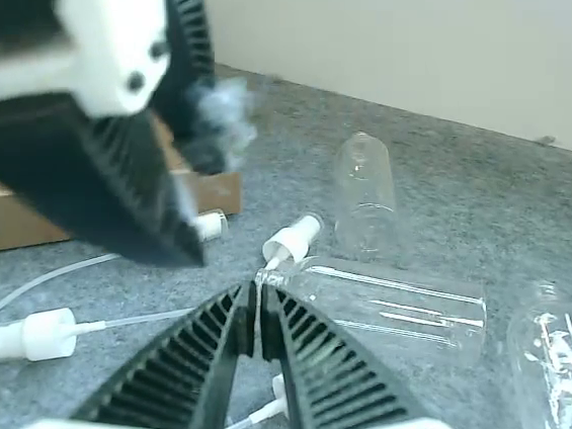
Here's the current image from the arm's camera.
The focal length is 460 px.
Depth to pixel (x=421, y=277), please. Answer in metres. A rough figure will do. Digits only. 0.27
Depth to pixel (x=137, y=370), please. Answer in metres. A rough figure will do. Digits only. 0.09
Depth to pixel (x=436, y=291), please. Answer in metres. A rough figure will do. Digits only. 0.26
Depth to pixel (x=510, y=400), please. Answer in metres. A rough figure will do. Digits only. 0.21
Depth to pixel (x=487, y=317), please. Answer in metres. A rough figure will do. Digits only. 0.25
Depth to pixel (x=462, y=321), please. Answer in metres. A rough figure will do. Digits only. 0.25
